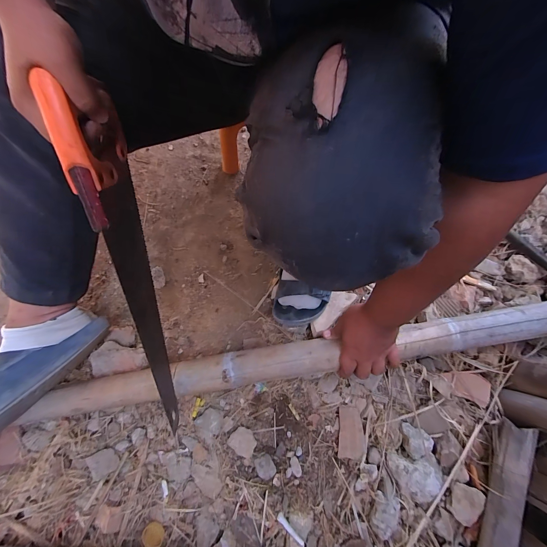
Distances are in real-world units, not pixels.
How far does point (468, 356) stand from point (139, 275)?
0.629 meters

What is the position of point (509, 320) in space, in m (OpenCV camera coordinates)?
(0.422, 0.084, 0.471)

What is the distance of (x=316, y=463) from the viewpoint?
52.4 cm

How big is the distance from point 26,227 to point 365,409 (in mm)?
649

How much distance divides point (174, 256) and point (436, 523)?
29.05 inches

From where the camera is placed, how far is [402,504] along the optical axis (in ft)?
1.560

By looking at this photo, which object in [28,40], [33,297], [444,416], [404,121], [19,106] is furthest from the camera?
[444,416]

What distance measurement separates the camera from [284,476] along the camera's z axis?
518 millimetres

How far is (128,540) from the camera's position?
0.488 m

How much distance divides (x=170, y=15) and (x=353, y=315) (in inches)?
16.56

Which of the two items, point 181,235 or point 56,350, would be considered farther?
point 181,235

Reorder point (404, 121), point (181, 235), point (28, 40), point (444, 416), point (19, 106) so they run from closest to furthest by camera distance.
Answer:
point (404, 121) < point (28, 40) < point (19, 106) < point (444, 416) < point (181, 235)

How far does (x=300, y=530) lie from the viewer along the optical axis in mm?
475

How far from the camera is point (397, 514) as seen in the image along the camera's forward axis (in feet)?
1.512

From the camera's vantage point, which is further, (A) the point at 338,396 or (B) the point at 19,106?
(A) the point at 338,396

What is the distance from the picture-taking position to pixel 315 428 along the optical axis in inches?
21.37

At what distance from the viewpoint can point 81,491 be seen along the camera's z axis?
0.495m

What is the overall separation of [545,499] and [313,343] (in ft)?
1.449

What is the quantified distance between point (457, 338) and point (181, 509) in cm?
60.2

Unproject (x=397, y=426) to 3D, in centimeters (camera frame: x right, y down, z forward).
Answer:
(23.8, 29.3, 50.3)

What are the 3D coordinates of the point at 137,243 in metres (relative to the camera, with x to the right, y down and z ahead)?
(-0.199, -0.044, 0.384)

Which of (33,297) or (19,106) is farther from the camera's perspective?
(33,297)

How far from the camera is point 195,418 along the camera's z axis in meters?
0.528
